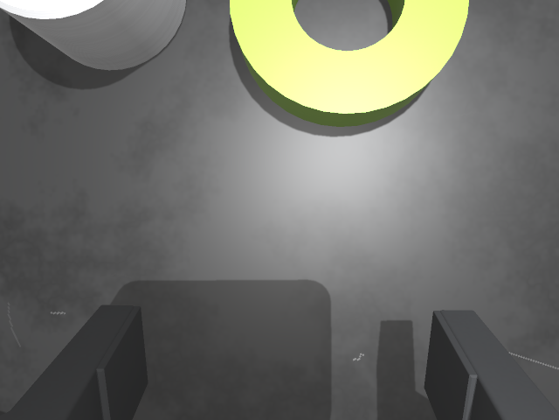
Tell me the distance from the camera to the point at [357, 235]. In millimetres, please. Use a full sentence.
The photo places the point at [357, 235] at a depth of 151mm.

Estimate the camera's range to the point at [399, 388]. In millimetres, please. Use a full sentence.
The distance between the lens and the point at [399, 388] is 150mm.

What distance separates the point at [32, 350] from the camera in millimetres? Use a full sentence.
The camera sees the point at [32, 350] at a depth of 155mm.

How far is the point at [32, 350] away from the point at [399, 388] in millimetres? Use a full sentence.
Going straight from the point at [32, 350] to the point at [399, 388] covers 119mm.

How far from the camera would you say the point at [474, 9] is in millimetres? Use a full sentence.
The distance from the camera to the point at [474, 9] comes out to 151mm.

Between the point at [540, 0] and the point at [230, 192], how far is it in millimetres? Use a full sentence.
The actual distance between the point at [230, 192] and the point at [540, 0] is close to 115mm.

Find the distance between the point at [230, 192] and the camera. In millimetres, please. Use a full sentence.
In camera coordinates, the point at [230, 192] has a depth of 154mm.

